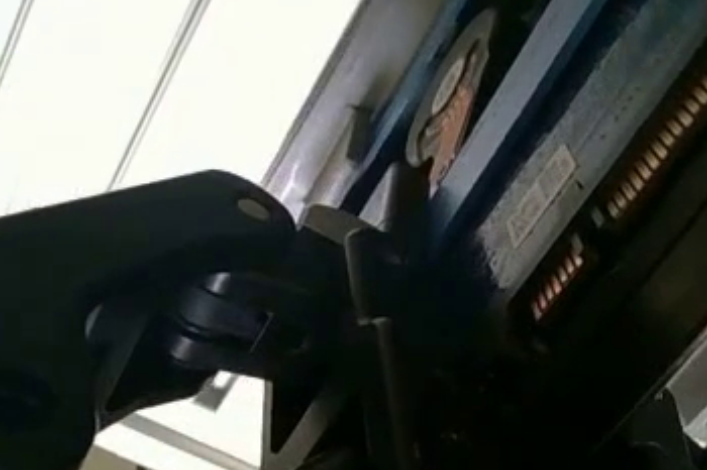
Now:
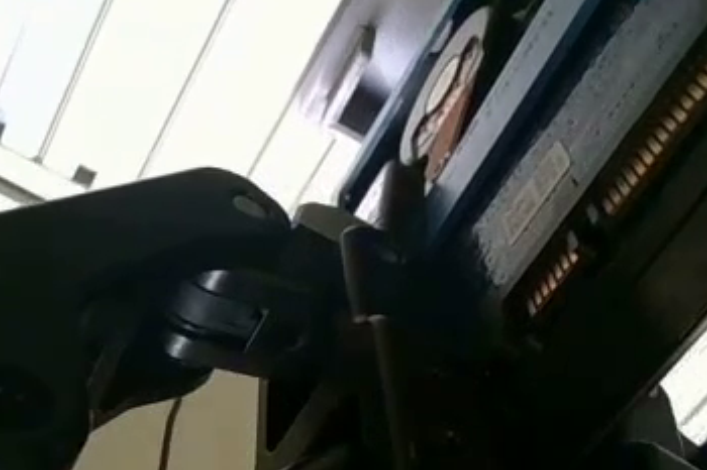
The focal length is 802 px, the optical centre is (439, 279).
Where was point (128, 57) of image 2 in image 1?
[35, 148]
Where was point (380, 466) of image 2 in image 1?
on the gripper
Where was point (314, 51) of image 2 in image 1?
[288, 139]
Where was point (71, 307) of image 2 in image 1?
on the gripper
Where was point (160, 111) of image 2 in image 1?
hidden
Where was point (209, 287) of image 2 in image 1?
moved
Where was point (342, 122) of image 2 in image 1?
hidden
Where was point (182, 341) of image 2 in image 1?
on the gripper
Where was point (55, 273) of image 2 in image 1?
on the gripper
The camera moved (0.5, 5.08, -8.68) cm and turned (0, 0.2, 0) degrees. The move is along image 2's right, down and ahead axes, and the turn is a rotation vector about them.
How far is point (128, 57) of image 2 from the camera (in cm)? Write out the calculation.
Match in image 1: (35, 148)
Lens distortion: small
Corrected for the turn = (35, 148) rotated by (0, -0.2, 0) degrees = (31, 148)
Disparity in x = 31 - 128 = -97 px
Pixels from centre = 31 - 439 = -408 px
Depth = (focal length · move right - pixels from centre · move ahead) / disparity = (802 · 0.5 - (-408) · (-8.68)) / (-97) = (401 - 3541.44) / (-97) = -3140.44 / (-97) = 32.4 cm
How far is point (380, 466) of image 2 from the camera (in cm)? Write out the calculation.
Match in image 1: it moves with the camera, so can't triangulate
Depth ≈ 8.0 cm
